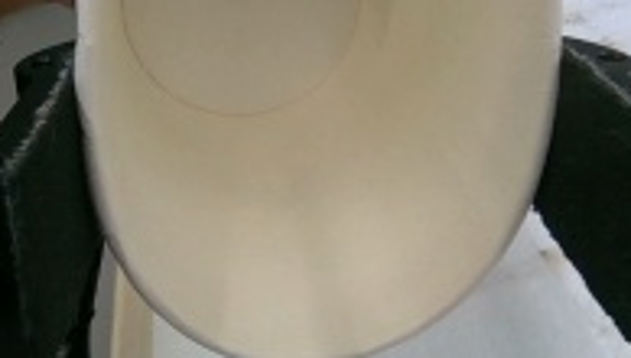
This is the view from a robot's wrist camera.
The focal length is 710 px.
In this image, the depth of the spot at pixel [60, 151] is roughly 8.2 cm.
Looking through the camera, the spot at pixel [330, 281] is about 11.1 cm away.
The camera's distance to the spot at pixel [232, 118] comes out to 14.3 cm.
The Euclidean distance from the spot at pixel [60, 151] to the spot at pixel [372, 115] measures 6.7 cm.
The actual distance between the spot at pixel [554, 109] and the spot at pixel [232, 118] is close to 6.4 cm.
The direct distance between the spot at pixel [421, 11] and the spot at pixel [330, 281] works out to 4.9 cm.
